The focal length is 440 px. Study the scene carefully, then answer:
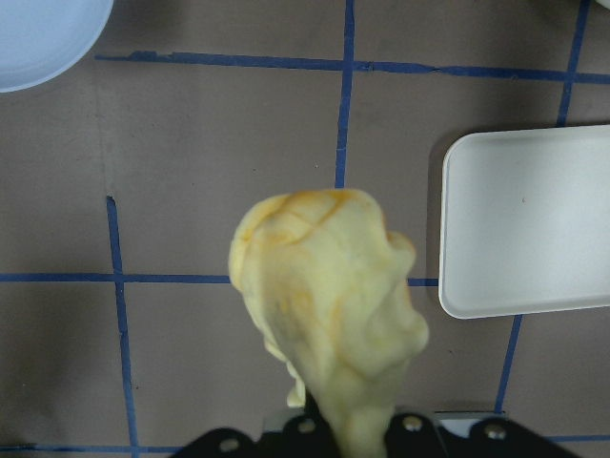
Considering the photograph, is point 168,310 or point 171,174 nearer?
point 171,174

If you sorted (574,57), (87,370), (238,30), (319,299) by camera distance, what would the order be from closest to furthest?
(319,299) < (238,30) < (574,57) < (87,370)

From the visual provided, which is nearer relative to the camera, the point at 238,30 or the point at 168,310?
the point at 238,30

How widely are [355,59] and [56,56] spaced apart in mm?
290

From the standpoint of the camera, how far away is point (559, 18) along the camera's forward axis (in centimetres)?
44.7

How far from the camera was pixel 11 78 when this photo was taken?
1.372 feet

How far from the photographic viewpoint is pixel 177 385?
1.817 feet

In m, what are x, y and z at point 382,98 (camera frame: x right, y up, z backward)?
(0.079, 0.135, -0.461)

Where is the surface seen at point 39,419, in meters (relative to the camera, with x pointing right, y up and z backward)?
(-0.338, -0.241, -0.557)

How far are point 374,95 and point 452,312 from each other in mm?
272

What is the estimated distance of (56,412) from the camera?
55.5cm

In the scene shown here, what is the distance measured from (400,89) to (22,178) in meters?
0.406

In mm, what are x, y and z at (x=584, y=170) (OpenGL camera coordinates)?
(312, 66, -497)

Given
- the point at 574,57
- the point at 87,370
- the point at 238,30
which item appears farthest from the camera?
the point at 87,370

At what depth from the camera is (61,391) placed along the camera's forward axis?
54.7cm

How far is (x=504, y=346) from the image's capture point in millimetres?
565

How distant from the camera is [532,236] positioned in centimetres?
51.8

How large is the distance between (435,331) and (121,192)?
1.319 ft

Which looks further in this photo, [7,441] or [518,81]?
[7,441]

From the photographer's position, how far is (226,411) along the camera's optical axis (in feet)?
1.871

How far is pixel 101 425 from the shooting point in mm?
565

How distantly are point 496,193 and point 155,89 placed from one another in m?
0.381

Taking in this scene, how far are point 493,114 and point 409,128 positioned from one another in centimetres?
9.1
